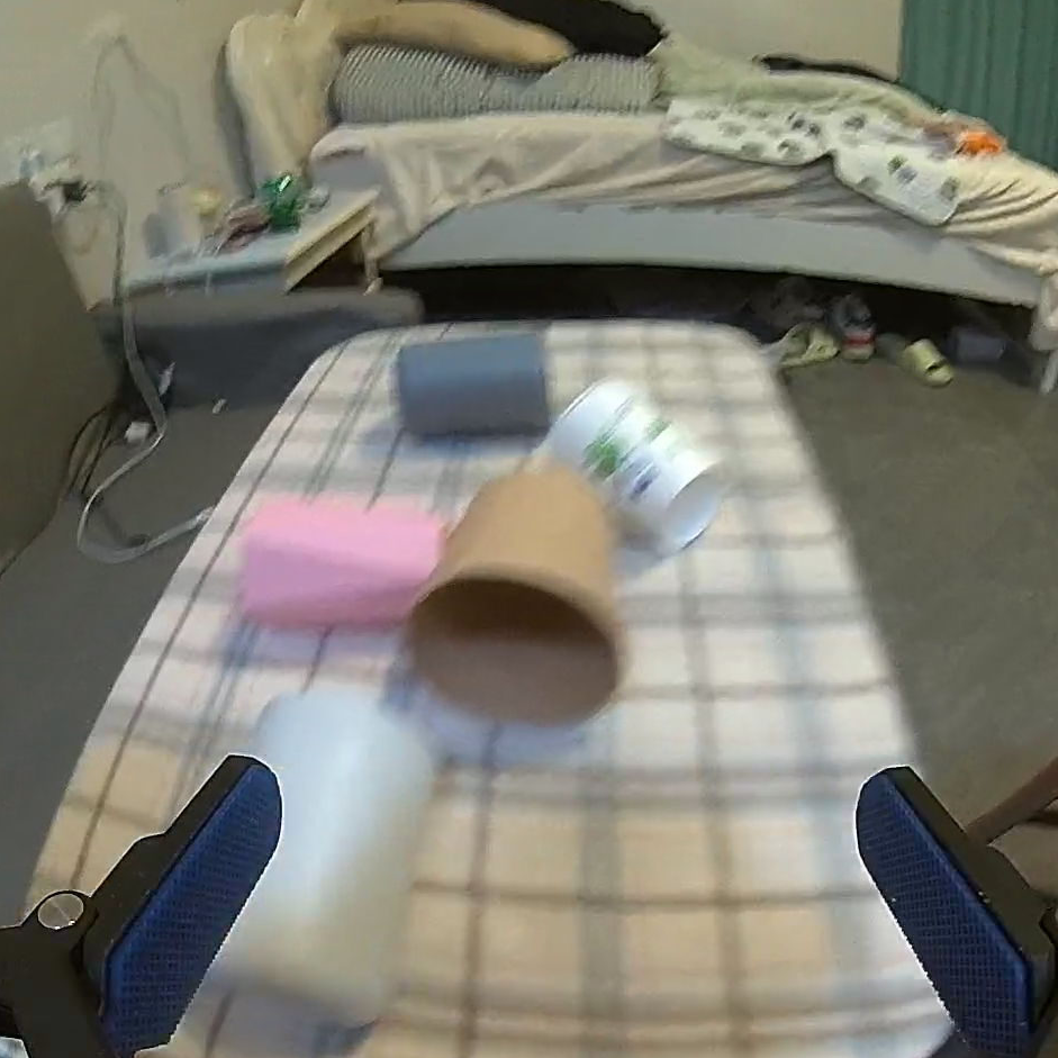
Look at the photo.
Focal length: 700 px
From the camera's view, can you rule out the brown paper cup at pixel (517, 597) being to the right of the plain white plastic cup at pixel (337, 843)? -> no
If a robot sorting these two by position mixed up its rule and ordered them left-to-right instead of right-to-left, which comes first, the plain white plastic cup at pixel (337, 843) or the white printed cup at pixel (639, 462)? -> the plain white plastic cup
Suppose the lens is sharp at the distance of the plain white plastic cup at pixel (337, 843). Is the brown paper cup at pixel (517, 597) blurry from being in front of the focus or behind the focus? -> behind the focus
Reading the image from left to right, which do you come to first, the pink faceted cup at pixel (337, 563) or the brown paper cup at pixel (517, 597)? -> the pink faceted cup
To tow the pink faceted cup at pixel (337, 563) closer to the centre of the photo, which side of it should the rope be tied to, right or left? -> right
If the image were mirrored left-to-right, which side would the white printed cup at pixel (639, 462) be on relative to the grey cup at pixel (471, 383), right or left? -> left
